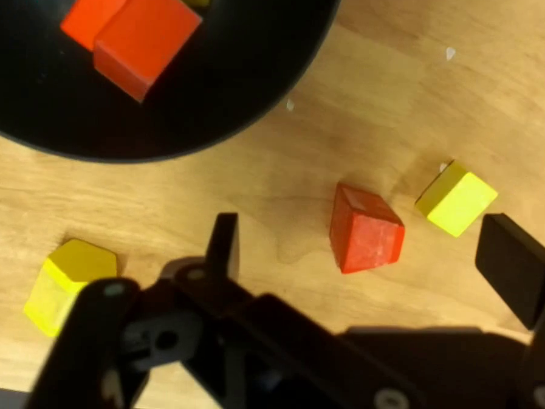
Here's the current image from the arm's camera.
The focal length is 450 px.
> The black bowl and the red block at <369, 233>: which one is nearer to the camera?
Options: the red block | the black bowl
the black bowl
> Is the yellow block at <457, 200> more than 0.07 m wide, edge to edge?
Options: Yes | No
No
> Would you mind estimating how wide the red block at <369, 233> is?
Options: 0.022 m | 0.011 m | 0.045 m
0.045 m
